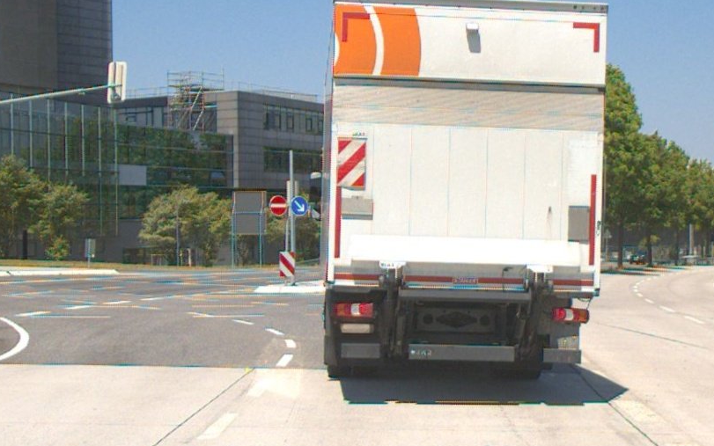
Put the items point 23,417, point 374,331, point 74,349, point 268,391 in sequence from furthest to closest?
point 74,349 → point 268,391 → point 374,331 → point 23,417

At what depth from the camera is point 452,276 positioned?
12.7 m

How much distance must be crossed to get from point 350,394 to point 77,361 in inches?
191

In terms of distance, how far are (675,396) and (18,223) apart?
6953 cm

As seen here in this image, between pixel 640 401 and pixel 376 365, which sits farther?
pixel 376 365

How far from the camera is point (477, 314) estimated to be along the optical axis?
1325 cm

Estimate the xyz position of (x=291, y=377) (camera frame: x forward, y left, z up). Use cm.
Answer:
(1546, 70, -160)

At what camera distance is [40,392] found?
45.7 ft

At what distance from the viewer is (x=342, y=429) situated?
11.4 m

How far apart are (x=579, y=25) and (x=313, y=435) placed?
14.2 ft

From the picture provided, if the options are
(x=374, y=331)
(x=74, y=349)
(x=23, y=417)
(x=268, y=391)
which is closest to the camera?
(x=23, y=417)

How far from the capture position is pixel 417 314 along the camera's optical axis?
13809mm

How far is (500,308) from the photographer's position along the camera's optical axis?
1366 cm

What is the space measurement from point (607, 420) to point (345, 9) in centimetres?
413

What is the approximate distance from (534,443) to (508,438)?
13.9 inches

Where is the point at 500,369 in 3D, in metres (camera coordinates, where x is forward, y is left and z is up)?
(15.07, -1.53, -1.49)

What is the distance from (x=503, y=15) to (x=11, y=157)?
226ft

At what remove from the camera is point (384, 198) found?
13.0m

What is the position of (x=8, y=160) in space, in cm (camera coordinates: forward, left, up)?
(7826, 1896, 324)

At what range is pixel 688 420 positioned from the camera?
12169 millimetres

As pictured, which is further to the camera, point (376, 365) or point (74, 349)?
point (74, 349)

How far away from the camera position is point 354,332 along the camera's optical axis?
42.1 ft
